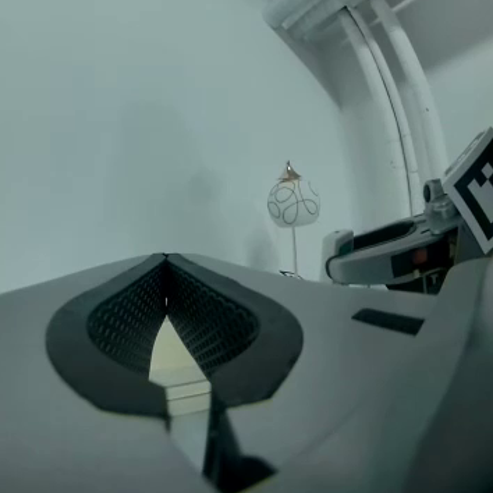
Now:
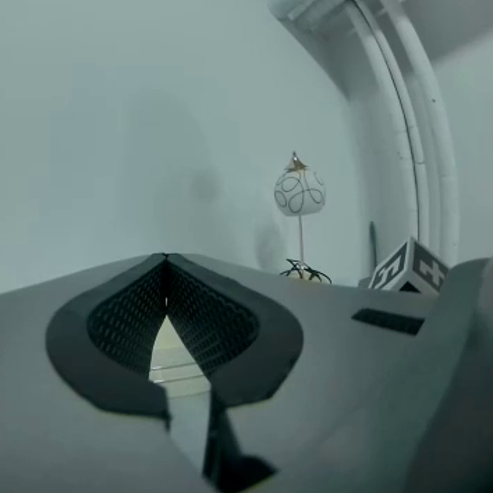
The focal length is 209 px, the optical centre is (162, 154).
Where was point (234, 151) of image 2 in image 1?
[227, 160]
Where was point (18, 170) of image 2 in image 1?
[3, 176]
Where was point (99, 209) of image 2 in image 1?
[86, 219]
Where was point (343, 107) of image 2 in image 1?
[336, 117]
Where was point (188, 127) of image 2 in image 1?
[180, 135]
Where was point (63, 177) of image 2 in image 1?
[49, 185]
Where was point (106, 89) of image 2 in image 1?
[96, 95]
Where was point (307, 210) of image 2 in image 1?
[301, 222]
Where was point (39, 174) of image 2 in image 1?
[24, 181]
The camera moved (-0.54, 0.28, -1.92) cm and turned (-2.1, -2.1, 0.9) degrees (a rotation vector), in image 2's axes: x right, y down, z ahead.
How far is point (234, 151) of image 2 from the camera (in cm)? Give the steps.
In image 1: (227, 160)
Lens distortion: small
Without the rotation = (227, 160) rotated by (2.1, 2.1, -0.9) degrees = (236, 151)
Parallax in x = 236 - 234 = 2 px, too small to triangulate
Depth by eye ≈ 67.9 cm
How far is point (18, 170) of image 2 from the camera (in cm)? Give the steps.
In image 1: (3, 176)
Lens distortion: too large to triangulate
Depth by eye ≈ 48.0 cm
